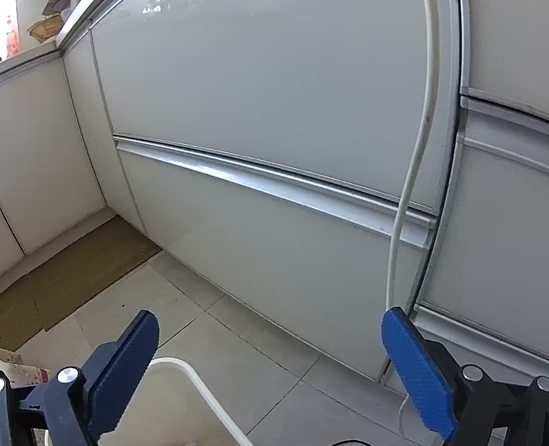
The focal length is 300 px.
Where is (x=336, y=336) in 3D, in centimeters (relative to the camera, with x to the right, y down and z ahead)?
(9.7, 17.5, 42.5)

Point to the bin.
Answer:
(200, 376)

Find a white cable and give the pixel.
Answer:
(415, 158)

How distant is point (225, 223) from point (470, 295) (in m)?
0.368

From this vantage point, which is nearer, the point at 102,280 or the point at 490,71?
the point at 490,71

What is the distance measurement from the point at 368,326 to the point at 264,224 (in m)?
0.198

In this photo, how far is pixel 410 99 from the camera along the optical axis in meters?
0.197

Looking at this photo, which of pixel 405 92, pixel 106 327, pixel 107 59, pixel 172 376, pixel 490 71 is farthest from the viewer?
pixel 106 327

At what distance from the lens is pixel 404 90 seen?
0.196 metres

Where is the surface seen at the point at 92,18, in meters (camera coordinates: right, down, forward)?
(-0.417, -0.478, 0.459)

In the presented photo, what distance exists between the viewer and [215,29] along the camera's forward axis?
28.1 cm

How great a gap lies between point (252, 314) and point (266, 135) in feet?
1.558

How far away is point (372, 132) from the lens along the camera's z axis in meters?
0.236

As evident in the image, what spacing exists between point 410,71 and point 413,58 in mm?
11

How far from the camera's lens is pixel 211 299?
0.721 meters

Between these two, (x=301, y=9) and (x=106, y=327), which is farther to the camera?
(x=106, y=327)

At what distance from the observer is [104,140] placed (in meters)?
0.719

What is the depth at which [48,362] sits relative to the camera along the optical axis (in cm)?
55.0

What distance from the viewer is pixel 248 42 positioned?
266 mm
